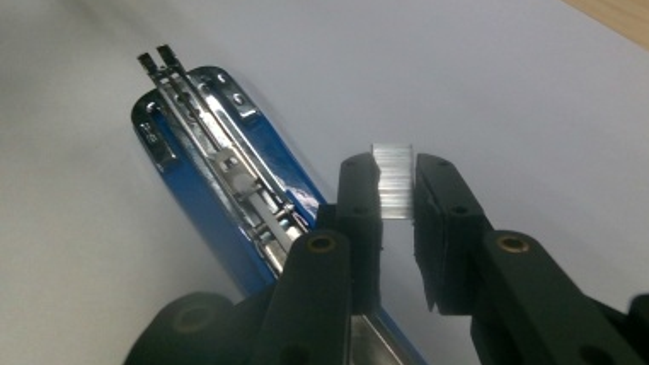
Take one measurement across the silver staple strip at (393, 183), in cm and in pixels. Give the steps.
Real span ≈ 1.9 cm
Opposite edges: (393, 145), (393, 219)
Span in pixels = 219 − 145 = 74 px
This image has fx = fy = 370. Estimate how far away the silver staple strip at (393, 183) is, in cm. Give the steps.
Distance = focal length × real span / span in pixels = 370 × 1.9 / 74 = 9.5 cm
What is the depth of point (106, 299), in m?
0.154
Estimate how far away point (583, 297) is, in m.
0.056
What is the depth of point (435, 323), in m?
0.149
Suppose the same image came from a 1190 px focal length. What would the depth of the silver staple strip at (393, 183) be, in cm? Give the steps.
Distance = focal length × real span / span in pixels = 1190 × 1.9 / 74 = 30.6 cm
